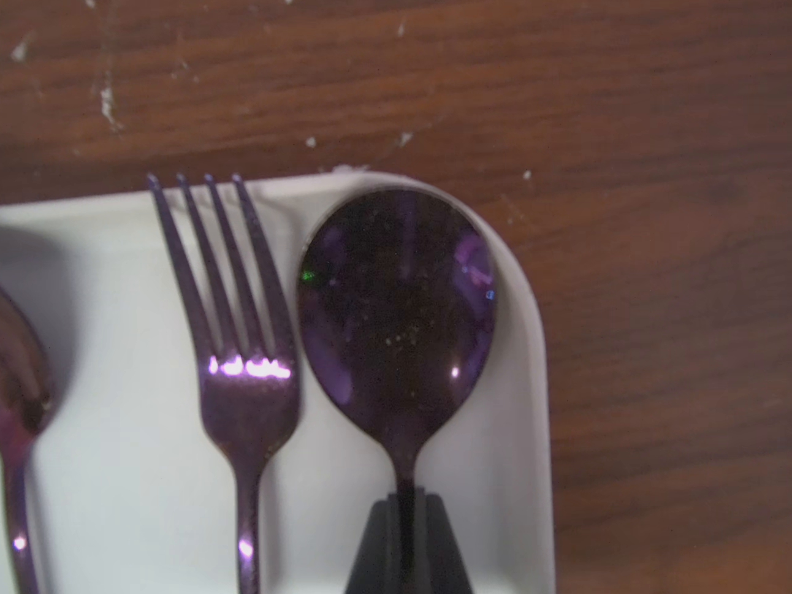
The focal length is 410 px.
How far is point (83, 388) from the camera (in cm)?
10.2
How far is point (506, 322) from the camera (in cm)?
9.4
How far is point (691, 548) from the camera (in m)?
0.10
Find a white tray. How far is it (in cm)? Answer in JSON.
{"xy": [132, 480], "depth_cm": 10.5}
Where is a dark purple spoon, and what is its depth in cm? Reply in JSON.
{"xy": [397, 271], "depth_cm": 8.2}
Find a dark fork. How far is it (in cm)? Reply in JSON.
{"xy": [250, 393], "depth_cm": 9.3}
